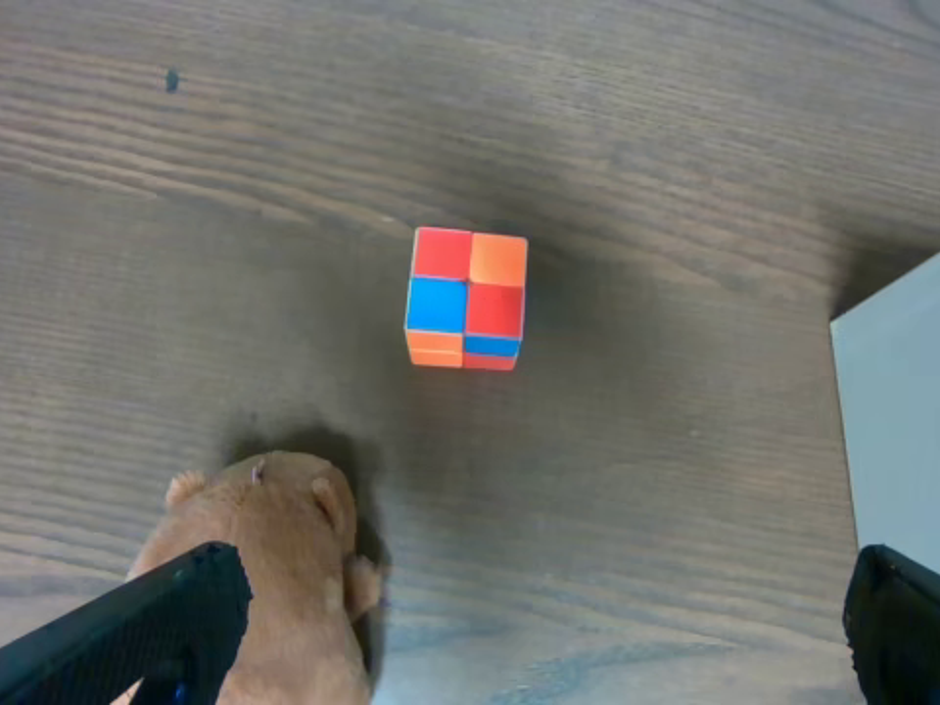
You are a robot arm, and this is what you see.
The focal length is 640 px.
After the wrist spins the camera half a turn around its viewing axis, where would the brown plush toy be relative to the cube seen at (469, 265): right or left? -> right
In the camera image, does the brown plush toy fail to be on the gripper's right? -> yes
